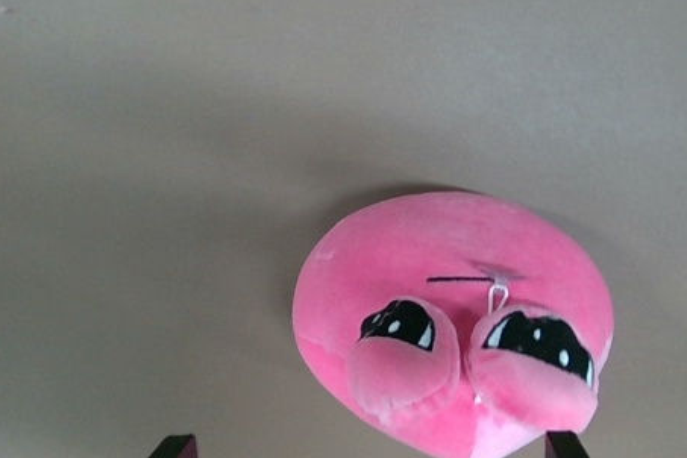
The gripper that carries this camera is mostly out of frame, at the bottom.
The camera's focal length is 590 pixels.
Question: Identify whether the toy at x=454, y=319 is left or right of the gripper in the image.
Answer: right

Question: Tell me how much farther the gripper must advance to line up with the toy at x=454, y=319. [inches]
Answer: 4.3

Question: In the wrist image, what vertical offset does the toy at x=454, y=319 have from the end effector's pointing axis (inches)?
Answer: up by 0.2

